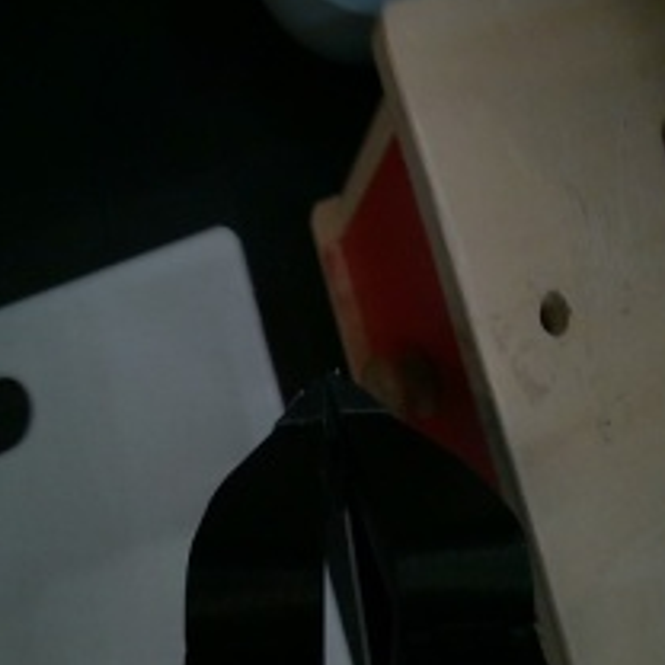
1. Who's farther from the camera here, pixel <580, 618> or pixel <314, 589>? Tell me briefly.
Looks like pixel <580, 618>.
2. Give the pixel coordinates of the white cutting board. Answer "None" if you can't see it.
<87, 541>
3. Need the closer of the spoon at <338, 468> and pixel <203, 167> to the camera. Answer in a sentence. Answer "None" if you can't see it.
None
